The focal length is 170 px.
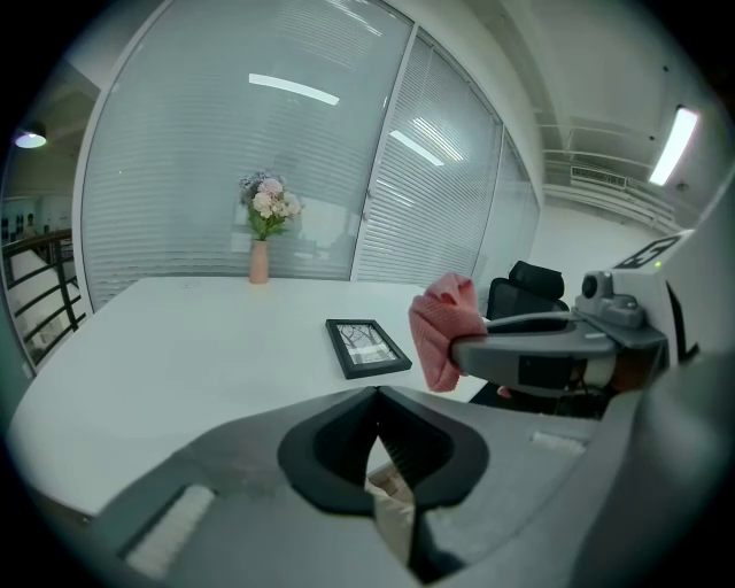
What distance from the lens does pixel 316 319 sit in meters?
0.361

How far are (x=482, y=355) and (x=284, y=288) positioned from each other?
0.505m

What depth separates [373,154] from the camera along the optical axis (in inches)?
22.58

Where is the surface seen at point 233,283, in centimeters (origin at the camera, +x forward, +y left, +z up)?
(43.3, 40.1, 3.9)

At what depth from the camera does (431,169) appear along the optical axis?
0.725 m

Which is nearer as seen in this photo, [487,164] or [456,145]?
[456,145]

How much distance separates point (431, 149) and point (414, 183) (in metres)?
0.223

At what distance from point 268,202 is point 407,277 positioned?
0.728 m

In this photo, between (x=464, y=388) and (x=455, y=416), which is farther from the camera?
(x=464, y=388)

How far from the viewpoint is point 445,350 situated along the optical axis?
0.119 meters

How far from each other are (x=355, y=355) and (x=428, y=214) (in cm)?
83.4

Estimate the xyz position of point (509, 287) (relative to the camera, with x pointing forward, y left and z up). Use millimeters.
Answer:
(887, -848, 53)

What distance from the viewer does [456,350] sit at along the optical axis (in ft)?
0.369

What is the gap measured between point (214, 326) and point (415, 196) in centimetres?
87.6

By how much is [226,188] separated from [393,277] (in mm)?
765

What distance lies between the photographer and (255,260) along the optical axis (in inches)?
17.55

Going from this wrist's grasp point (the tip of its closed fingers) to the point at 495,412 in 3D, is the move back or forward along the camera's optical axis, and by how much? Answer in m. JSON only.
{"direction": "back", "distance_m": 0.054}

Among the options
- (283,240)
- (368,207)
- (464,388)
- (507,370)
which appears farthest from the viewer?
(368,207)

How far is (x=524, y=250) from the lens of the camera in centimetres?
206.4

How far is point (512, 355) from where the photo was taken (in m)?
0.080

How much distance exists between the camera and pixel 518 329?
0.379 ft

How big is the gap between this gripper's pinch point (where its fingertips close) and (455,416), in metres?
0.057

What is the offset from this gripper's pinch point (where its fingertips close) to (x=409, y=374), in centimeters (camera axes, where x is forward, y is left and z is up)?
(15.6, -5.7, -7.6)

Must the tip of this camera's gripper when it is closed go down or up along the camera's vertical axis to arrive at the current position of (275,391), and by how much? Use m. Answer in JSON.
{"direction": "down", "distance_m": 0.063}

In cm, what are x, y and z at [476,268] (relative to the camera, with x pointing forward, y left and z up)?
(131.6, -89.4, 23.8)

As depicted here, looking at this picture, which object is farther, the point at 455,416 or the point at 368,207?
the point at 368,207

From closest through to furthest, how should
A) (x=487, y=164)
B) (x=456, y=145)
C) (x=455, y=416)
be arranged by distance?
(x=455, y=416) → (x=456, y=145) → (x=487, y=164)
